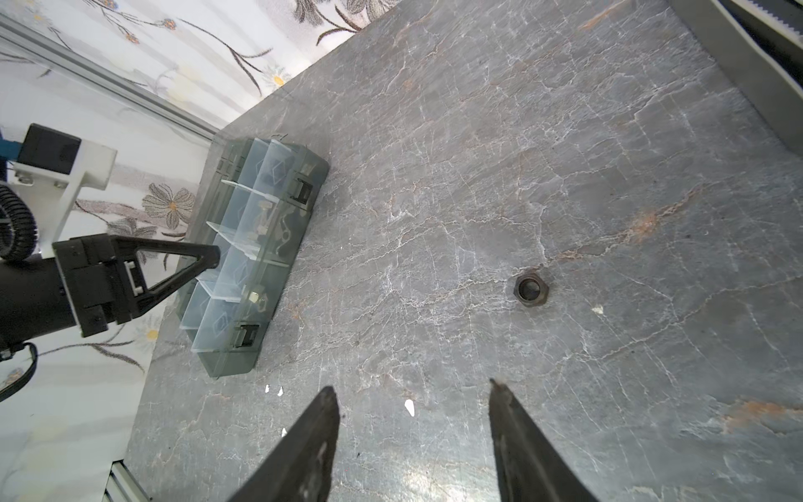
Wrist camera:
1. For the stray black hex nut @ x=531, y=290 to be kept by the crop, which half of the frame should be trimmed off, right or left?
left
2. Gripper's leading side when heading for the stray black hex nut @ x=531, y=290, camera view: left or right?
right
